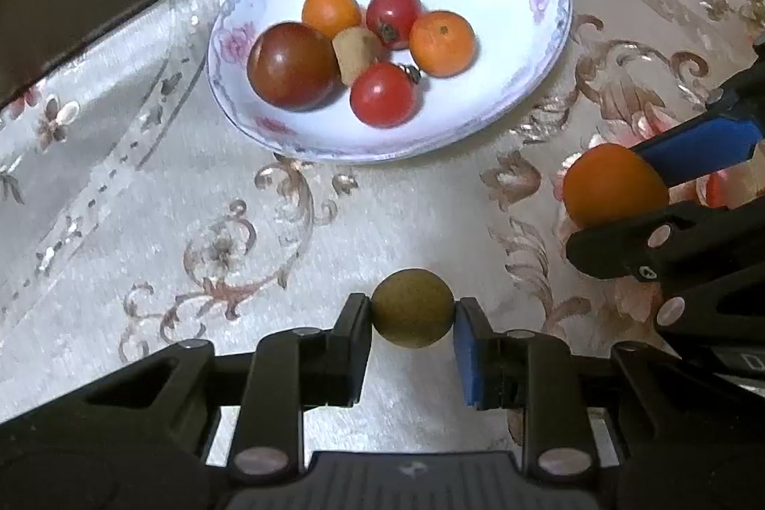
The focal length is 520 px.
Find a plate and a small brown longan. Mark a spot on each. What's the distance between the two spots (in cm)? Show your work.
Plate: pixel (536, 68), depth ≈ 20.2 cm
Small brown longan: pixel (413, 306), depth ≈ 14.5 cm
Offset across the image ≈ 9.6 cm
Depth offset = 20.2 - 14.5 = 5.7 cm
Distance = √(offset across the image² + depth offset²) = √(9.6² + 5.7²) = 11.2 cm
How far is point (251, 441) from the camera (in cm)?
6.5
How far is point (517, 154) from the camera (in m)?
0.22
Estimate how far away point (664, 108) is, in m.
0.22
